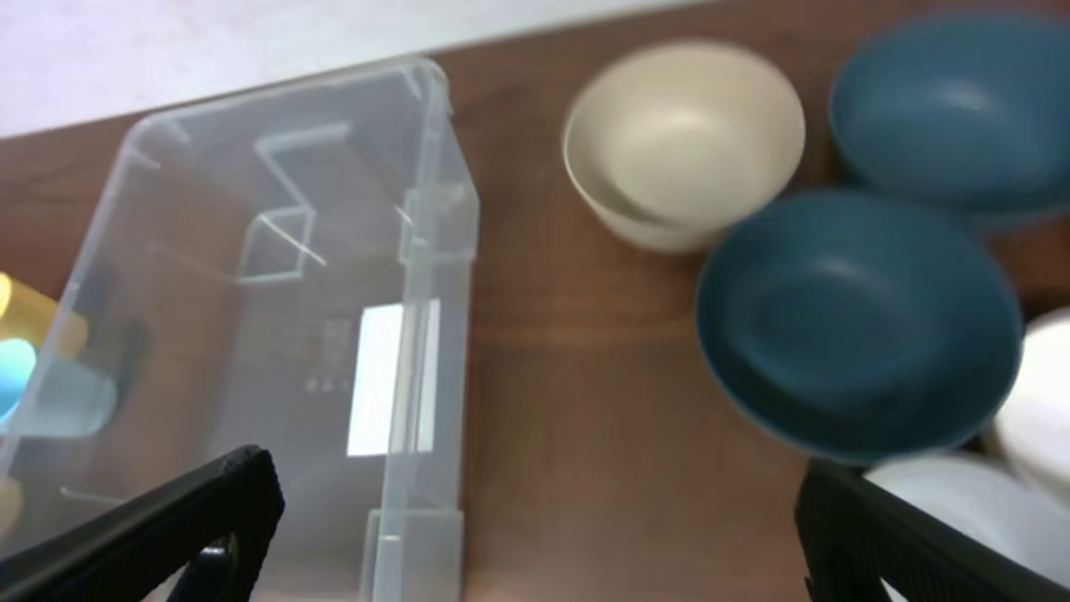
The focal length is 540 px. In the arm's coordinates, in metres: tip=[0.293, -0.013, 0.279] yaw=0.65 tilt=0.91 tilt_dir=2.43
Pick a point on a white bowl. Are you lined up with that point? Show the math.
White bowl: at (686, 126)
Spot straight below the gripper: (647, 545)
Gap right in the image ≈ 0.061 m
Gap up in the image ≈ 0.325 m
Image right, in the arm's axes = (cos(yaw), sin(yaw)) = (cos(0.65), sin(0.65)) = (0.796, 0.605)
Image up, in the arm's axes = (-sin(yaw), cos(yaw)) = (-0.605, 0.796)
Move = gap right × image right + gap up × image up = 0.061 × (0.796, 0.605) + 0.325 × (-0.605, 0.796) = (-0.148, 0.296) m
Target = tip + move = (0.293, -0.013) + (-0.148, 0.296) = (0.145, 0.283) m
Distance to move = √((-0.148)² + 0.296²) = 0.331 m
Lined up (within 0.02 m)? 0.331 ≥ 0.02, so no
